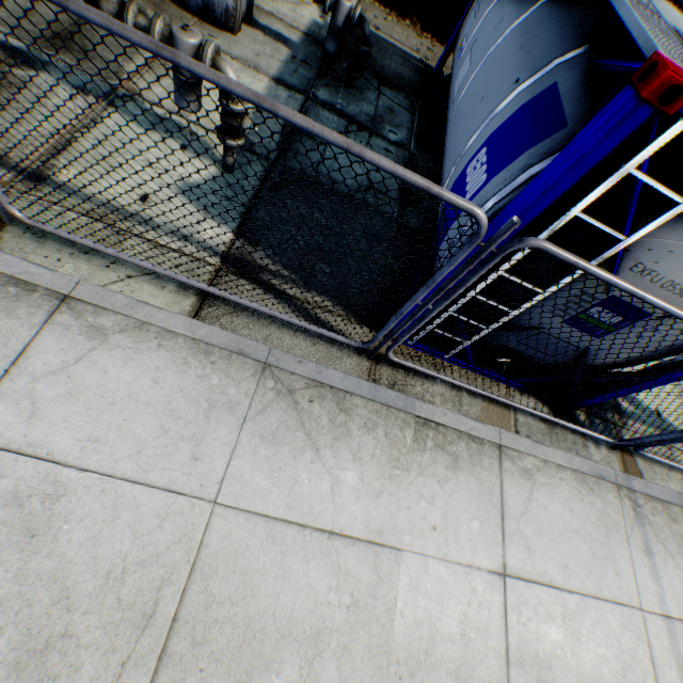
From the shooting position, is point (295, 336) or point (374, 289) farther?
point (374, 289)

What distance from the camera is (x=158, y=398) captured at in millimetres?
3016

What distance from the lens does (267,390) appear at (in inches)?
134

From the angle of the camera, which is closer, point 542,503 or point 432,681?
point 432,681

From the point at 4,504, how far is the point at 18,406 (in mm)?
704

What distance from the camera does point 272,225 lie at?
432 centimetres

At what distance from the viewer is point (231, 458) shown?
9.90 feet

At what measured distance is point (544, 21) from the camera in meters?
3.70

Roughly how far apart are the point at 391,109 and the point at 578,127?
504 cm

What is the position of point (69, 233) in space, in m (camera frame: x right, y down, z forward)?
(-2.51, -1.00, 3.16)

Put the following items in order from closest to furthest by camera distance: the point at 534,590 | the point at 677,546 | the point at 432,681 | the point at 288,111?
the point at 288,111 < the point at 432,681 < the point at 534,590 < the point at 677,546

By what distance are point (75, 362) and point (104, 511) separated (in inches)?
49.3

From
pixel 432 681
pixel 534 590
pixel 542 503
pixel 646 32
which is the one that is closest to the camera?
pixel 646 32

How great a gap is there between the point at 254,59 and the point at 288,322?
16.4 feet

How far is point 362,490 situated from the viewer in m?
3.30

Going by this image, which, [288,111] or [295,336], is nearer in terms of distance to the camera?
[288,111]

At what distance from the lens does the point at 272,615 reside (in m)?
2.65

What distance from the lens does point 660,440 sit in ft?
13.9

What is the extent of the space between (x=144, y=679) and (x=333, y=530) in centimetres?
157

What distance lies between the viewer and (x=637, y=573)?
13.2ft

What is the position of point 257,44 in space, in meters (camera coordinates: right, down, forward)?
(-1.46, -5.17, 5.95)

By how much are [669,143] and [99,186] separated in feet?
16.3

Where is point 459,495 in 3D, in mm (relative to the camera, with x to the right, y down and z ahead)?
(1256, 1643, 3639)
